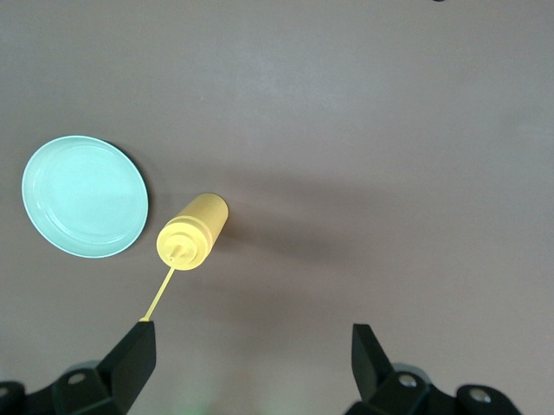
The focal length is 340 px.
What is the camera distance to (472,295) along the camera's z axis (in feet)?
1.95

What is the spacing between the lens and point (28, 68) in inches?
19.82

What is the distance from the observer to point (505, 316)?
1.990ft

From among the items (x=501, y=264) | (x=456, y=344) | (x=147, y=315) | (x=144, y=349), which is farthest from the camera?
(x=456, y=344)

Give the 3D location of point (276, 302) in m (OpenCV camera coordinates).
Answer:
(-0.004, 0.167, 0.600)

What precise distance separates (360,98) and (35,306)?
2.213 ft

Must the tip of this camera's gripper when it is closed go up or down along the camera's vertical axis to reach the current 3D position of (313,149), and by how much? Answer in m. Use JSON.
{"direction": "up", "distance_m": 0.155}

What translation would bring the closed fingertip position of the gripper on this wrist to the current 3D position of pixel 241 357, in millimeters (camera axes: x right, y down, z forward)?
(-61, 221, 467)

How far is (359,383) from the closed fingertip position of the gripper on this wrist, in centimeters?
5.3

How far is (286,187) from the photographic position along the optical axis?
0.55 metres

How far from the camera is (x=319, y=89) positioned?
0.51 m

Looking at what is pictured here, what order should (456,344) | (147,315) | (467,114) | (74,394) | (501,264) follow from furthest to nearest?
(456,344), (501,264), (467,114), (147,315), (74,394)

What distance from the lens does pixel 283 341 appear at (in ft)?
2.04

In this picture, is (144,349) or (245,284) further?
(245,284)

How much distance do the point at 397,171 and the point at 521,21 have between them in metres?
0.27

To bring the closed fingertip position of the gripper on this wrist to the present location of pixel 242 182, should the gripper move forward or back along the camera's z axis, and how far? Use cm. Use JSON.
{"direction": "forward", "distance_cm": 38.2}

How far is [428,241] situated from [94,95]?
0.59 meters

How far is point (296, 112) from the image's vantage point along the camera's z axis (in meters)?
0.52

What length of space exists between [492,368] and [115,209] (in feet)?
2.46

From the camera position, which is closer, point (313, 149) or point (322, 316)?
point (313, 149)

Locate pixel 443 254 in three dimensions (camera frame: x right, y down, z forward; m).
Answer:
(0.284, 0.079, 0.576)

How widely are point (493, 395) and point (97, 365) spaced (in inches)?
4.87

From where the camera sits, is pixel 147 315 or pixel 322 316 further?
pixel 322 316

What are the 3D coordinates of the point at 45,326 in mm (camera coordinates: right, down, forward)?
(-433, 218, 615)

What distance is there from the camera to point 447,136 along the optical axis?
52.5cm

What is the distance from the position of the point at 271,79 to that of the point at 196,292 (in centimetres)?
38.1

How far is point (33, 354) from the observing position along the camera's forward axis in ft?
2.07
